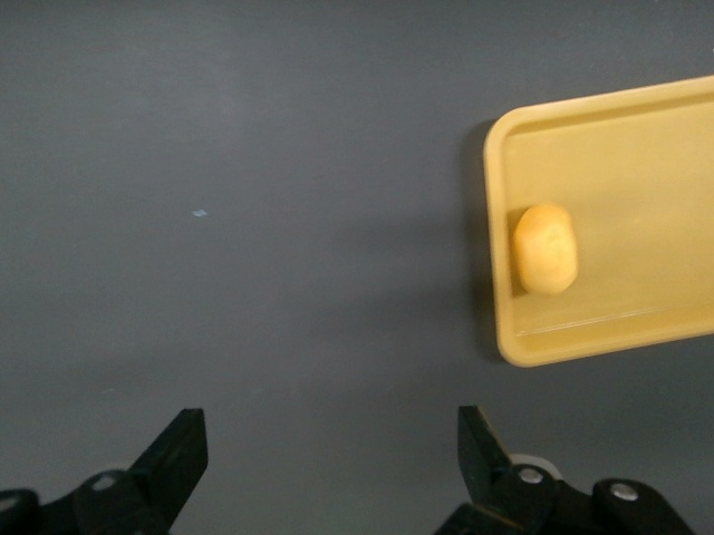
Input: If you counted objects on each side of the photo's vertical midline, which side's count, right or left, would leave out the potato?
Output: left
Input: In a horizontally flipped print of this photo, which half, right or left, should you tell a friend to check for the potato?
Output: left
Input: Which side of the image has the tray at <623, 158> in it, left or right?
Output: right
